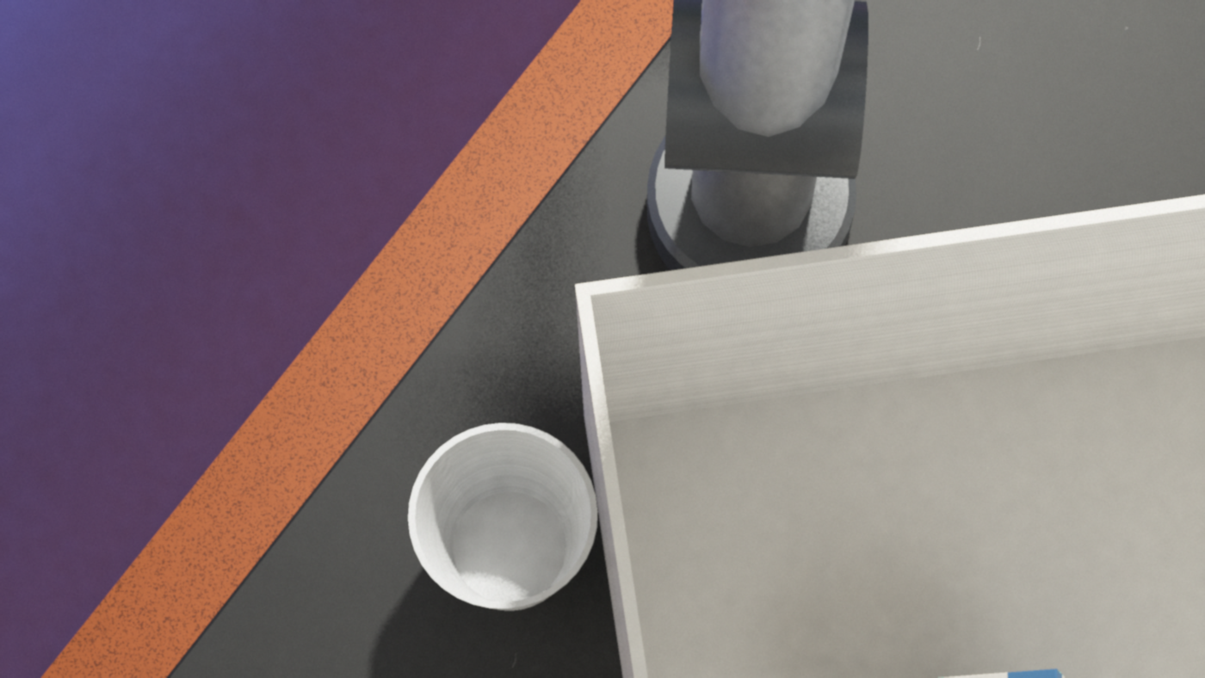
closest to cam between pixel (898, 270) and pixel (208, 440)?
Pixel (898, 270)
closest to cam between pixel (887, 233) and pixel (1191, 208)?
Pixel (1191, 208)
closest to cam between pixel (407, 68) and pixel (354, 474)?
Pixel (354, 474)
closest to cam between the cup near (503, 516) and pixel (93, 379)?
The cup near (503, 516)
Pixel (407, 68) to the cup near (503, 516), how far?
~0.60 meters
